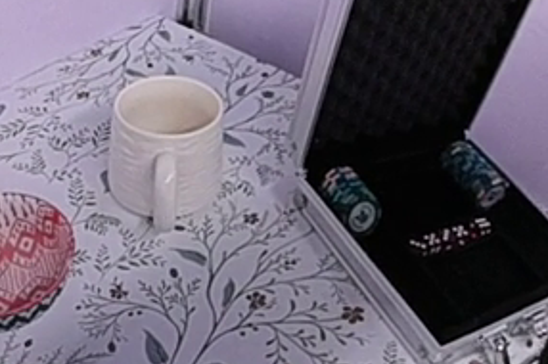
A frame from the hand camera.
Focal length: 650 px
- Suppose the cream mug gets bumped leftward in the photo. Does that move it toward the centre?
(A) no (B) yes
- A
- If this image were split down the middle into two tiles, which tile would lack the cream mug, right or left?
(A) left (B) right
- B
